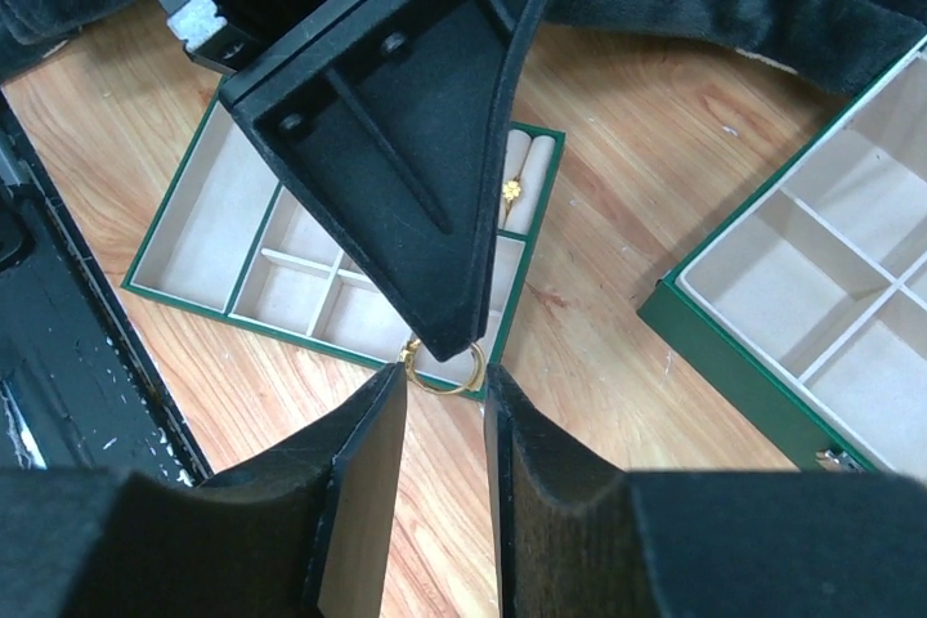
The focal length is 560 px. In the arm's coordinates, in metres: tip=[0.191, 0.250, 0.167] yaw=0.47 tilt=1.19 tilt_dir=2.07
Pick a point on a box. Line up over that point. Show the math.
Box: at (836, 308)
Where the gripper would land: (476, 432)
Gap right in the image ≈ 0.188 m
Gap up in the image ≈ 0.061 m
Image right, in the arm's axes = (cos(yaw), sin(yaw)) = (cos(0.47), sin(0.47)) = (0.892, 0.453)
Image up, in the arm's axes = (-sin(yaw), cos(yaw)) = (-0.453, 0.892)
Move = gap right * image right + gap up * image up = 0.188 * (0.892, 0.453) + 0.061 * (-0.453, 0.892) = (0.140, 0.140) m
New position = tip + move = (0.191, 0.250) + (0.140, 0.140) = (0.331, 0.390) m
Distance to move = sqrt(0.140^2 + 0.140^2) = 0.198 m
Already lined up (within 0.02 m)? 0.198 >= 0.02, so no
